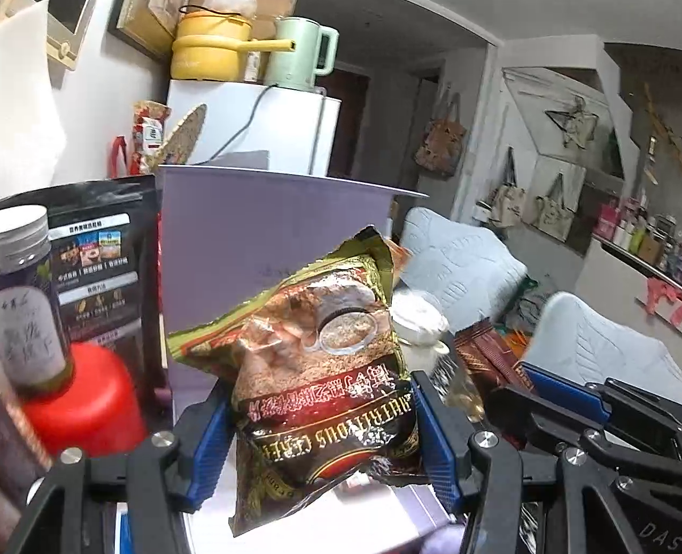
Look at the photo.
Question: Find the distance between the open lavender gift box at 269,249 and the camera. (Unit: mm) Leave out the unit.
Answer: 298

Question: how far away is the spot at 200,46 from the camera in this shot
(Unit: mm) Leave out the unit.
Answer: 665

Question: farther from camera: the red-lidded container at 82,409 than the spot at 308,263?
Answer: no

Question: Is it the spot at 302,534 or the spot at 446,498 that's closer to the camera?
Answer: spot at 446,498

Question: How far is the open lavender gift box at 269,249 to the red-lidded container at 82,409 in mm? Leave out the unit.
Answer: 210

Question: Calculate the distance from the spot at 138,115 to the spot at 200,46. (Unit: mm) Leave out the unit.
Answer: 313

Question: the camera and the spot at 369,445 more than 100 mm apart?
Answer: no

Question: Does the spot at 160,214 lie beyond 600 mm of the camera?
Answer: no

